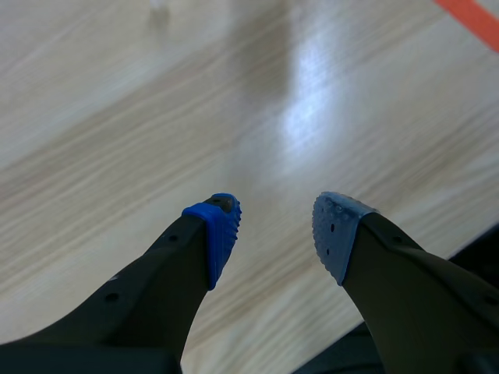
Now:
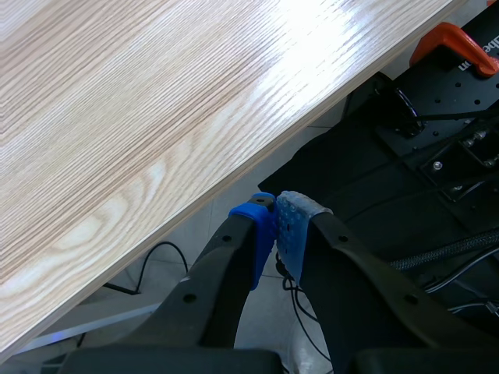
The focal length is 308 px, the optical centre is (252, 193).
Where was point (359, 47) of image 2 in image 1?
hidden
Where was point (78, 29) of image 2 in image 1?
[67, 187]
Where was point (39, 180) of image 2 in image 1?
out of view
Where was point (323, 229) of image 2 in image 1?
on the gripper
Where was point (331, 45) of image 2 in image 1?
hidden
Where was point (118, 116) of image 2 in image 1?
hidden
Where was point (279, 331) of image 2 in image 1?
out of view
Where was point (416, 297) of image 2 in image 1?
on the gripper
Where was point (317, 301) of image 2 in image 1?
on the gripper
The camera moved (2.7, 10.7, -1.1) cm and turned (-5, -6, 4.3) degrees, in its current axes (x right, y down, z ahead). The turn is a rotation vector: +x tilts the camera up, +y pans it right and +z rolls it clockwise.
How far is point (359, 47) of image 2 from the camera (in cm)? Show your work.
Same point in image 1: hidden, so can't triangulate
Depth ≈ 17.0 cm
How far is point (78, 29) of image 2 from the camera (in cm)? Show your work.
Same point in image 1: (67, 187)
Lens distortion: small
With the camera's turn undone = (67, 187) rotated by (5, 6, -4.3) degrees = (107, 173)
Disparity in y = 173 − 29 = 144 px
Pixels from centre = 173 − 193 = -20 px
Depth = (focal length × move down − pixels from centre × move ahead) ÷ disparity = (308 × 10.7 − (-20) × (-1.1)) ÷ 144 = (3295.6 − 22) ÷ 144 = 3273.6 ÷ 144 = 22.7 cm
